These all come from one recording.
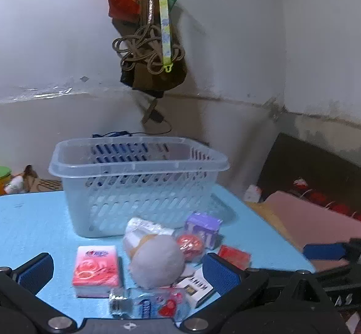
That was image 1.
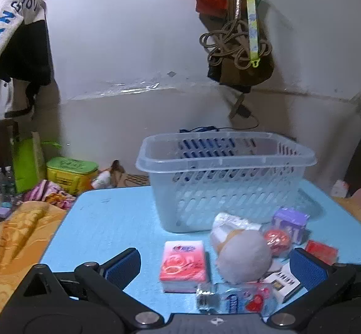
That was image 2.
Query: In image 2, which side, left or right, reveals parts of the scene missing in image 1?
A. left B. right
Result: A.
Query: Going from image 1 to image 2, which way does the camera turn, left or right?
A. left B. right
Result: A.
